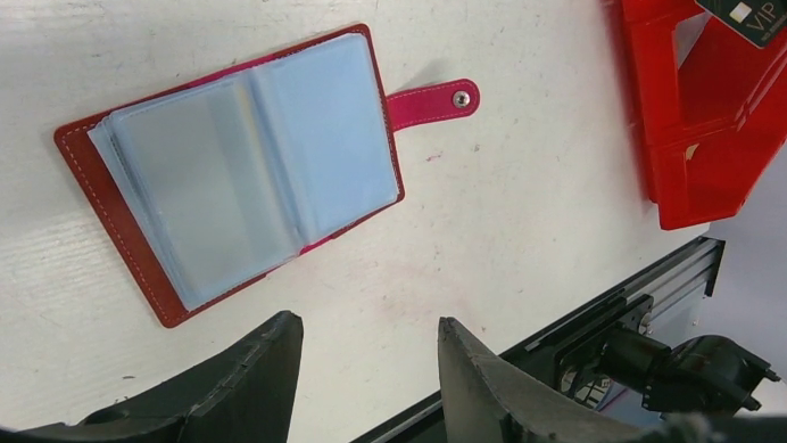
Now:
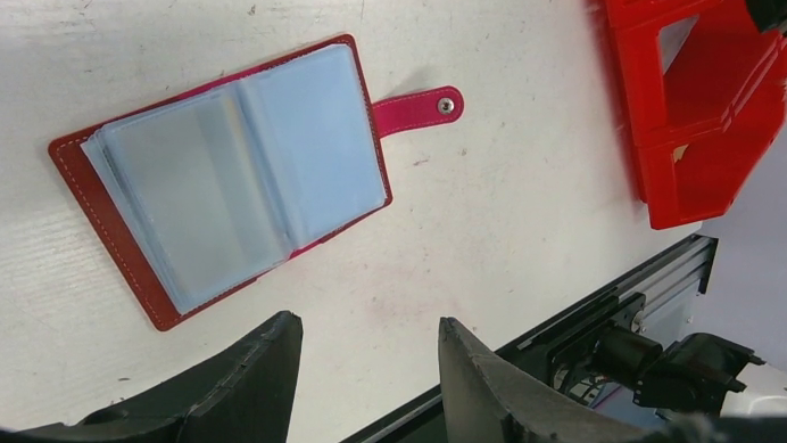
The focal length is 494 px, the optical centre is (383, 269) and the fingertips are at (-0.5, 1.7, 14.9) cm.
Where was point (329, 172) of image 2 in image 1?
[341, 166]
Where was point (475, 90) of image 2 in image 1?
[490, 85]
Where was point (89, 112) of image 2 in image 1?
[96, 98]
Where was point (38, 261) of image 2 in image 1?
[41, 253]
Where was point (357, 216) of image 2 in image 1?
[369, 212]
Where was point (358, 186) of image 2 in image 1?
[371, 181]
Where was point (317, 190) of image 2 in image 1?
[329, 185]
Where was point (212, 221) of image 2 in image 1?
[222, 215]
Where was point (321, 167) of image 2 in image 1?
[333, 161]
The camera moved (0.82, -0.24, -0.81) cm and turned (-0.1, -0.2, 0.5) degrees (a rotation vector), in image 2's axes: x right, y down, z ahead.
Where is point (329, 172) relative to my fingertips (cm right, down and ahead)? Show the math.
In image 1: (341, 166)
Lens distortion: small
With the camera's turn undone = (341, 166) rotated by (0.1, 0.2, -0.5) degrees = (342, 165)
Disparity in x = 342 − 329 = 13 px
Pixels from centre = 342 − 383 = -41 px
Depth = (focal length × move right − pixels from centre × move ahead) / disparity = (494 × 0.82 − (-41) × (-0.81)) / 13 = (405.08 − 33.21) / 13 = 371.87 / 13 = 28.6 cm
Right of the camera = (x − centre x) × depth / focal length = (329 − 383) × 28.6 / 494 = -3.1 cm
Down from the camera = (y − centre y) × depth / focal length = (172 − 269) × 28.6 / 494 = -5.6 cm
Offset = (right, down, depth) − fingertips = (-3.1, -5.6, 28.6) − (-0.5, 1.7, 14.9) = (-2.6, -7.3, 13.7) cm
Would closing now pinch that exact spot? no
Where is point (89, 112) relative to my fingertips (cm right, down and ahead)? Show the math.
In image 1: (96, 98)
Lens distortion: small
With the camera's turn undone = (96, 98) rotated by (0.1, 0.2, -0.5) degrees = (97, 100)
Disparity in y = 100 − 112 = -12 px
Pixels from centre = 100 − 269 = -169 px
Depth = (focal length × move down − pixels from centre × move ahead) / disparity = (494 × (-0.24) − (-169) × (-0.81)) / (-12) = (-118.56 − 136.89) / (-12) = -255.45 / (-12) = 21.3 cm
Right of the camera ≈ -12.9 cm
Down from the camera ≈ -6.9 cm
Offset = (right, down, depth) − fingertips = (-12.9, -6.9, 21.3) − (-0.5, 1.7, 14.9) = (-12.4, -8.6, 6.4) cm
Would closing now pinch that exact spot? no
